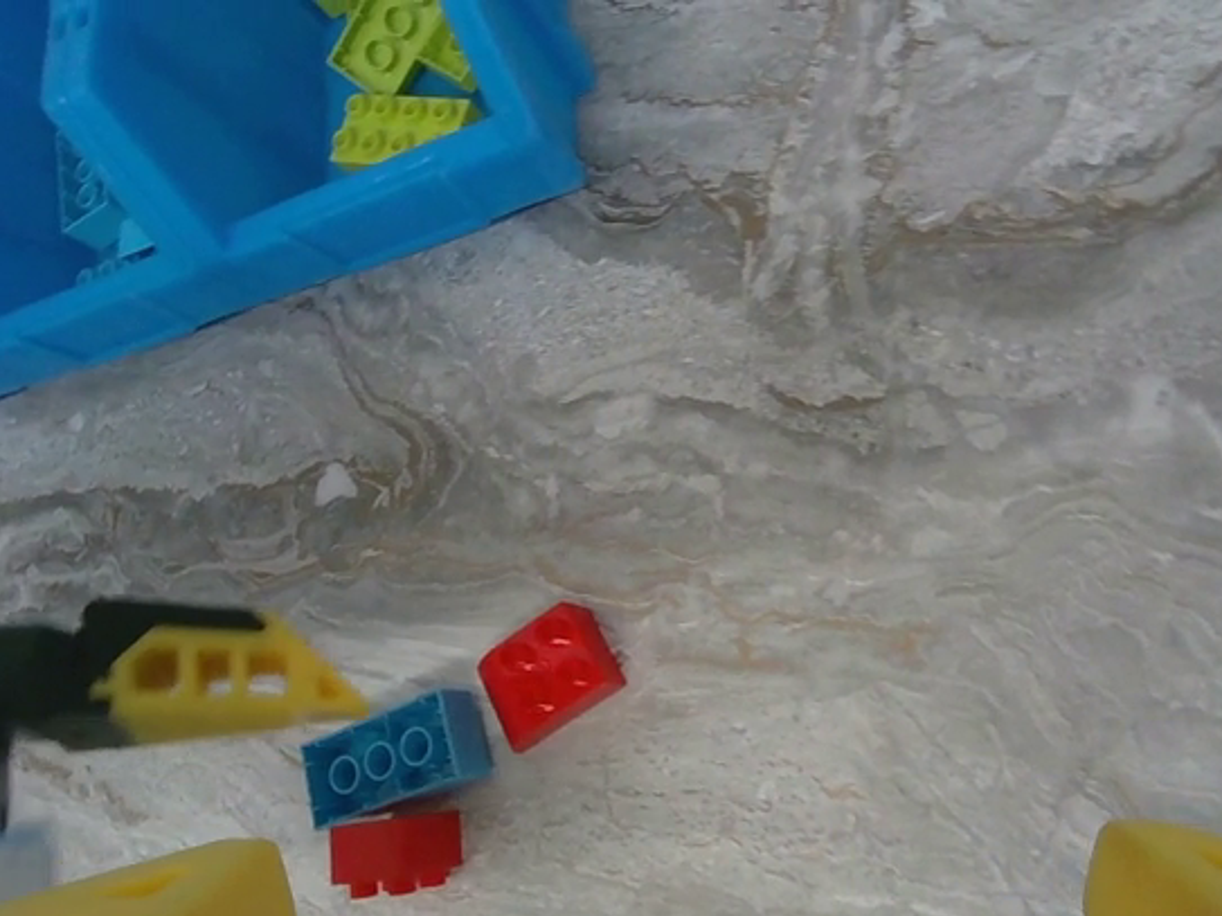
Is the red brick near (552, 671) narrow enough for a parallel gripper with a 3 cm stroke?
no
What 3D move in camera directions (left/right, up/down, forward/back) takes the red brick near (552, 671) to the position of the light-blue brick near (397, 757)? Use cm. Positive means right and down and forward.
(-6, 3, 1)
